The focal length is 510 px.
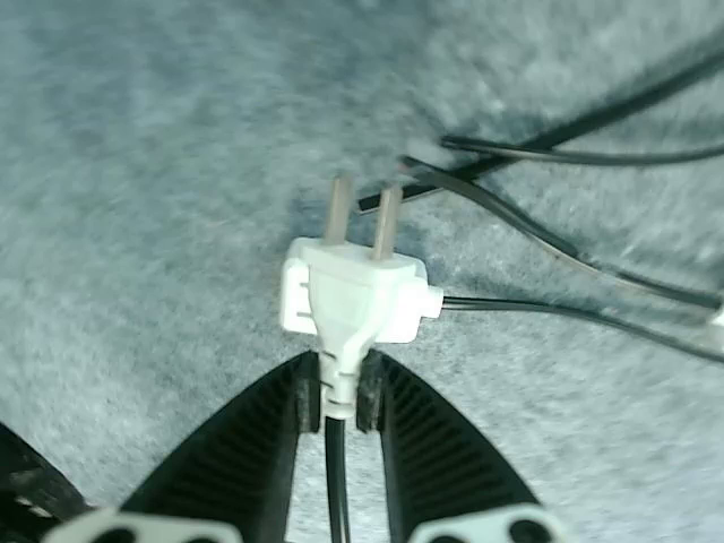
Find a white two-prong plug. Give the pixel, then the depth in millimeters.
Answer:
(353, 289), 127 millimeters

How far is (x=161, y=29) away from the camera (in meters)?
0.149

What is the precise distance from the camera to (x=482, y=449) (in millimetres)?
93

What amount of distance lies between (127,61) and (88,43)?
0.039 ft

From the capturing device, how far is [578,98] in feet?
0.502

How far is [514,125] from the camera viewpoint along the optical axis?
0.517 feet

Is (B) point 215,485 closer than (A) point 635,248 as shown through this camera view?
Yes

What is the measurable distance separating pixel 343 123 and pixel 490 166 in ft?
0.160

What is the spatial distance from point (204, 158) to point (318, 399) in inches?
3.73

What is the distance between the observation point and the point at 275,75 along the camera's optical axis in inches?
6.07

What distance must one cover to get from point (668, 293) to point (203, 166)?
16.9 centimetres

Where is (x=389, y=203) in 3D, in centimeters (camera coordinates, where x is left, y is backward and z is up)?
(-0.4, -13.0, 1.8)

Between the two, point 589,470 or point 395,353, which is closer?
point 395,353

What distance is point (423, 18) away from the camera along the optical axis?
0.144 meters

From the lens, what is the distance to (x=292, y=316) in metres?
0.168

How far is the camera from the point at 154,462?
0.247 m

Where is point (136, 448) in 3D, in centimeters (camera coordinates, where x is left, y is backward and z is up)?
(11.3, -24.3, -8.4)

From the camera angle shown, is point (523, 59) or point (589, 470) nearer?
point (523, 59)
